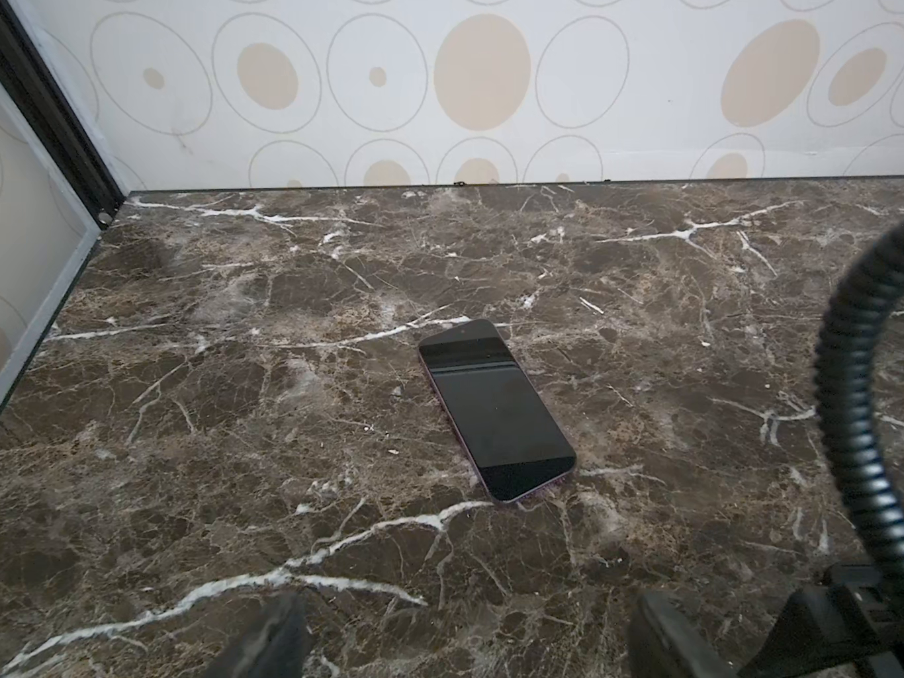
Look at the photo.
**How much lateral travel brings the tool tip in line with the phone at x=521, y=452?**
right 0.043 m

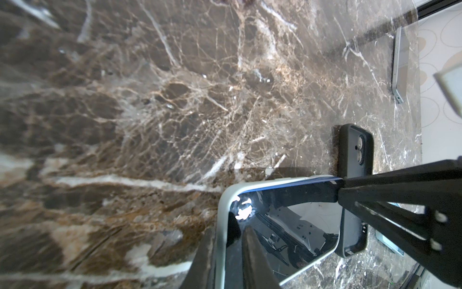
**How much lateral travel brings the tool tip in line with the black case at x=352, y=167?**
right 0.162 m

